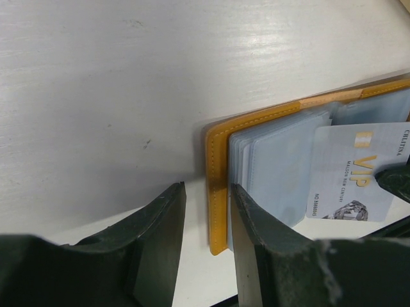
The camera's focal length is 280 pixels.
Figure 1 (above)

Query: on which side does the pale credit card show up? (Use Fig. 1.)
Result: Right
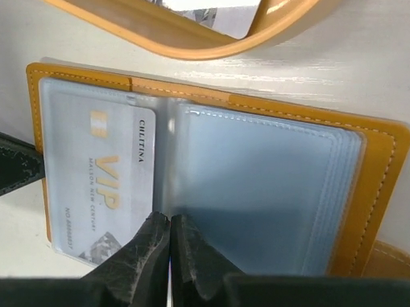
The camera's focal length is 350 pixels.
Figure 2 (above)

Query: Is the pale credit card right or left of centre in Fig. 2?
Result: Left
